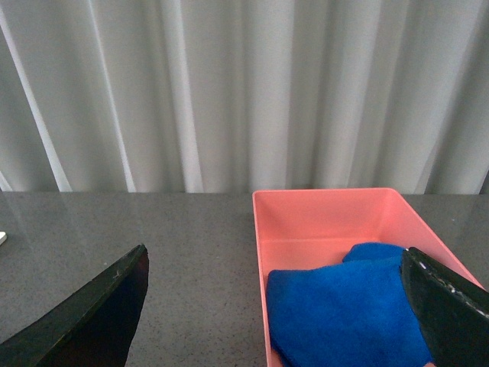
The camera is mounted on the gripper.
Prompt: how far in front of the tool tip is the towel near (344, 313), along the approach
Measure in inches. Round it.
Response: 6 inches.

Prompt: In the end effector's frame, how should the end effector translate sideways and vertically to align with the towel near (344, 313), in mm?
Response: Right 109 millimetres / down 238 millimetres.

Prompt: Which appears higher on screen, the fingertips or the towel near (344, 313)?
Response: The fingertips.

